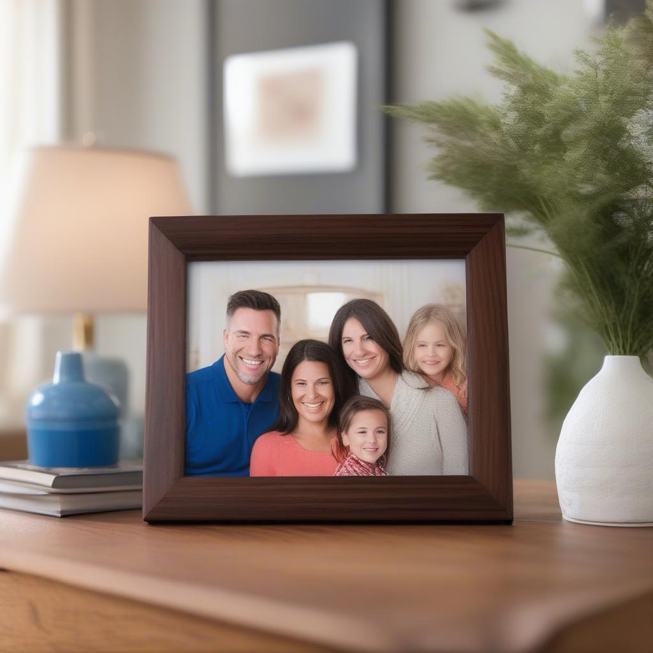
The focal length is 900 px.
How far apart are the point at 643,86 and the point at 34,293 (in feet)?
3.12

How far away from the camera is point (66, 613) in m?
0.67

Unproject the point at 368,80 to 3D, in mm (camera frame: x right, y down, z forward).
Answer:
(98, -571, 2086)

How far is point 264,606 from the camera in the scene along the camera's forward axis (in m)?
0.53

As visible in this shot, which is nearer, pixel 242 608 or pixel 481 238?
pixel 242 608

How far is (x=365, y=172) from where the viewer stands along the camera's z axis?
6.84ft

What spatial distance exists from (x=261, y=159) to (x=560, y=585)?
5.99 ft

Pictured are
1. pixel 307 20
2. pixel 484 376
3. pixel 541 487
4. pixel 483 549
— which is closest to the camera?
pixel 483 549

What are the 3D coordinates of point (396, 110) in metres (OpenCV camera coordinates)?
(0.07, -0.22, 0.91)

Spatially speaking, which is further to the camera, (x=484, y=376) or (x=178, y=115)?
(x=178, y=115)

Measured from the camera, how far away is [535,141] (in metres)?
0.83

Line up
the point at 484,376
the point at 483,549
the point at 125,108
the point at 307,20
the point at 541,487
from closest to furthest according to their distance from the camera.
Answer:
the point at 483,549, the point at 484,376, the point at 541,487, the point at 307,20, the point at 125,108

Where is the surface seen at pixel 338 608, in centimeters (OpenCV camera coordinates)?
(1, 16, 52)

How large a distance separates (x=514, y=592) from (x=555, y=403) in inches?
54.1

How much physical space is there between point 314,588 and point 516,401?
55.9 inches

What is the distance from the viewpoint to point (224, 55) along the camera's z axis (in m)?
2.33

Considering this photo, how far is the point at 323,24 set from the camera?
2.15 meters

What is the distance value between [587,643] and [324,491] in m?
0.33

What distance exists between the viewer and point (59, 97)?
2.57 metres

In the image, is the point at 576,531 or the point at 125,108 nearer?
the point at 576,531

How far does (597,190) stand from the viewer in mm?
799

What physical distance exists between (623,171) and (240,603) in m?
0.50

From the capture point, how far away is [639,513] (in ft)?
2.61
